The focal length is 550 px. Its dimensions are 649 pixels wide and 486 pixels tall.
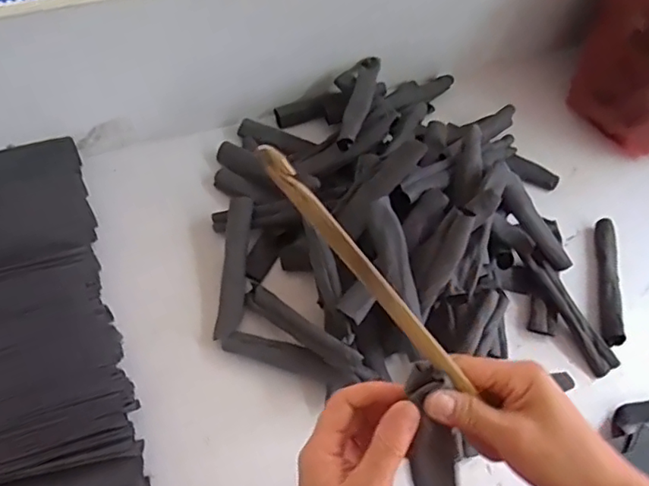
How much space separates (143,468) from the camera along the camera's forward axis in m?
0.607

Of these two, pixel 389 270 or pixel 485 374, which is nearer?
pixel 485 374

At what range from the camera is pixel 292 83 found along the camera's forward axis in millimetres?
941

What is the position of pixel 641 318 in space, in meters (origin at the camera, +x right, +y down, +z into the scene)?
(0.431, 0.103, 0.758)

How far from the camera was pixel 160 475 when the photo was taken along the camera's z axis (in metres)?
0.609

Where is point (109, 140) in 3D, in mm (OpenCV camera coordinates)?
(-312, -149, 799)

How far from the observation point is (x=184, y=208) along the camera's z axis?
0.773 m

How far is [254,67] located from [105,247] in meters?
0.394

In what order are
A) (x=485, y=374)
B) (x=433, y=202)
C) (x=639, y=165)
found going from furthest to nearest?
(x=639, y=165) → (x=433, y=202) → (x=485, y=374)

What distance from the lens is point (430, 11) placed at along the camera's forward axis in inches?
35.46

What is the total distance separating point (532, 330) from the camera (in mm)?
727

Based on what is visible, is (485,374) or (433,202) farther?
(433,202)

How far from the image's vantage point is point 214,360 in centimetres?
67.6

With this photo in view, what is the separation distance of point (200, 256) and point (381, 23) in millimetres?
496

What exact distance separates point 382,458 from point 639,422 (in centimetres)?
48.6

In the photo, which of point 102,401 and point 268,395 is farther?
point 268,395

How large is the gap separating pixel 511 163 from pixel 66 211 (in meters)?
0.650

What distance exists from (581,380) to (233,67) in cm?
69.3

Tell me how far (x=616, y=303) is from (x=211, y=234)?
556 mm

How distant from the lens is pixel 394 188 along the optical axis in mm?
662

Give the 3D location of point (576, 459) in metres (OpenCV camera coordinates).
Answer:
(0.153, 0.131, 0.337)

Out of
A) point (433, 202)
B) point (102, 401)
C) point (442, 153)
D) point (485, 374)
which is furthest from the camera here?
point (442, 153)

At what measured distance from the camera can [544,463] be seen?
1.122 ft
